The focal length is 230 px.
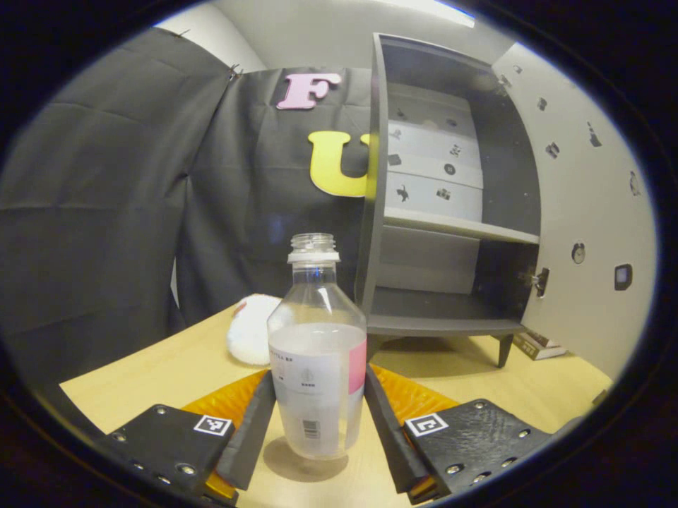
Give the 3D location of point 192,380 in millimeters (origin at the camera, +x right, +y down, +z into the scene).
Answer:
(-250, 253, 273)

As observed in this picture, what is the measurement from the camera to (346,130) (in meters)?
0.82

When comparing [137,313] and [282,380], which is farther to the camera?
[137,313]

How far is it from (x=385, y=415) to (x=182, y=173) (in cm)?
107.0

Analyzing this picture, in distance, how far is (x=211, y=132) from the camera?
79.3 centimetres

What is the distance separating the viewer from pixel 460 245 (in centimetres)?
58.5

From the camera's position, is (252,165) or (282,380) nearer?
(282,380)

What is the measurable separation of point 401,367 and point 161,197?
3.322 feet

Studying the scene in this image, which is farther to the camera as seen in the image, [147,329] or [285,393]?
[147,329]

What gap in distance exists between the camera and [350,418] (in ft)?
0.35

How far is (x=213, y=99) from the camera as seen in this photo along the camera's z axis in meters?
0.77

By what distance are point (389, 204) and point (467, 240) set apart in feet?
0.86

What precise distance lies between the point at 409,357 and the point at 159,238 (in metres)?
0.95

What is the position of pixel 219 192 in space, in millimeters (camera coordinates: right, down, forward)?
(-492, -293, 814)

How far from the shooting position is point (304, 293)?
0.12 m

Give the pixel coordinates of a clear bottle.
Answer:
(317,367)

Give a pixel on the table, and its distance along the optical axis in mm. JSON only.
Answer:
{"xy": [165, 374], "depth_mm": 260}

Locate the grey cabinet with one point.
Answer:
(448, 233)

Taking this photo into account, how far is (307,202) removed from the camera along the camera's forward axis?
0.81 metres

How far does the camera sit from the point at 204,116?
2.486 ft
